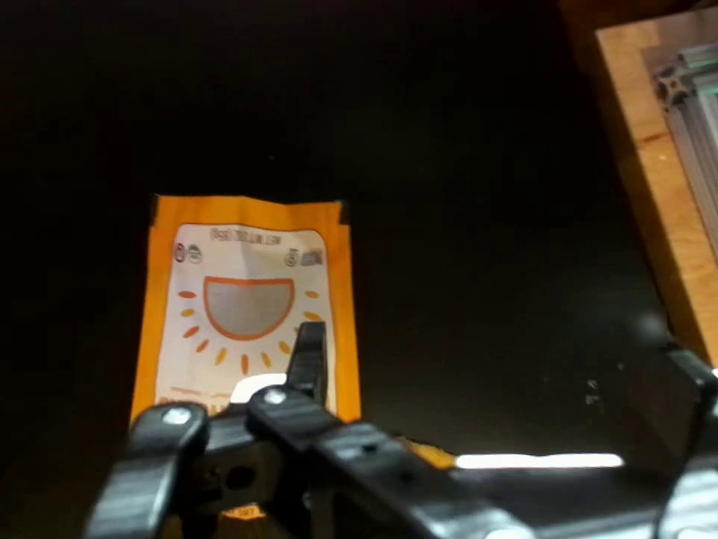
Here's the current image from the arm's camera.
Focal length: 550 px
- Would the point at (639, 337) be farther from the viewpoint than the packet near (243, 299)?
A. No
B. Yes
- A. No
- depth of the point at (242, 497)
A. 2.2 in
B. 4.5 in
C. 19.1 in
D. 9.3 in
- B. 4.5 in
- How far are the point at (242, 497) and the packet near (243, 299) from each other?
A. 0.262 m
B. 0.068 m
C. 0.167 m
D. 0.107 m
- A. 0.262 m
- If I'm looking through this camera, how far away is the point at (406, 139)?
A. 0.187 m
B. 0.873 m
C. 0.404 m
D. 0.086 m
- C. 0.404 m
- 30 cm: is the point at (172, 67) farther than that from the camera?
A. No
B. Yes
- B. Yes
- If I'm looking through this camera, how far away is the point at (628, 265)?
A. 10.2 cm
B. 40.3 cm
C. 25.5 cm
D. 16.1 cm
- B. 40.3 cm
